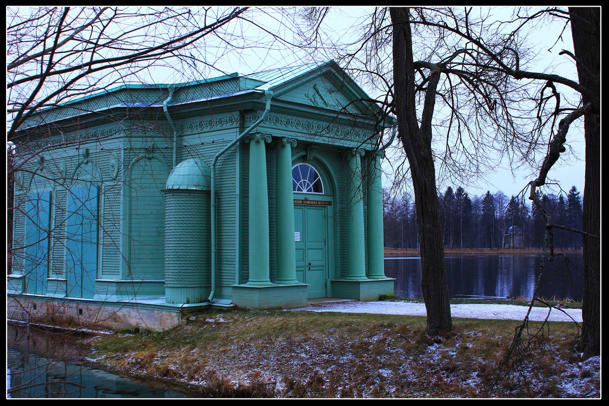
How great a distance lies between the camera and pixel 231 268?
14914 mm

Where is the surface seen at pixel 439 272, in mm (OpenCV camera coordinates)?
(2214, 1134, 9812)

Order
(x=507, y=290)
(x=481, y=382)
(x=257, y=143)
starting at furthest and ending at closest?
1. (x=507, y=290)
2. (x=257, y=143)
3. (x=481, y=382)

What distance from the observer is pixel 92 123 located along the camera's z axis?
15875 millimetres

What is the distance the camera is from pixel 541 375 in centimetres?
805

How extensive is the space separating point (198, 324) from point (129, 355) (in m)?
1.72

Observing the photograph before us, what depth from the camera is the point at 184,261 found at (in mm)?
14664

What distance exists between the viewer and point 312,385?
966 cm

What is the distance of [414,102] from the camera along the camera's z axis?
9.98 meters

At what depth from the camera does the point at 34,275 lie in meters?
17.2

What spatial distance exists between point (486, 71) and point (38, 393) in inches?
383

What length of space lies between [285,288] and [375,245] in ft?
12.9

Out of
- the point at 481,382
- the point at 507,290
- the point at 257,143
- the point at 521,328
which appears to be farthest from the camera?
the point at 507,290

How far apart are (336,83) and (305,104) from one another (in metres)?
1.86

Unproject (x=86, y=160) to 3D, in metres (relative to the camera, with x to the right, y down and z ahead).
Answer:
(-6.16, -1.21, 16.94)

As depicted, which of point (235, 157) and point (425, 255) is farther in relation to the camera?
point (235, 157)

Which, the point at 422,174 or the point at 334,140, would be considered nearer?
the point at 422,174

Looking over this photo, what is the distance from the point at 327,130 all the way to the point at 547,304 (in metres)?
9.83

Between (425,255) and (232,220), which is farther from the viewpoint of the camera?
(232,220)

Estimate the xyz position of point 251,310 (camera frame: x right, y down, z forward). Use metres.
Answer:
(-1.24, 2.54, 14.11)

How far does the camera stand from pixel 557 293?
99.2 ft

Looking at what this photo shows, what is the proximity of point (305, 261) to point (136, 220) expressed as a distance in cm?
473

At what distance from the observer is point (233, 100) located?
14.8 meters
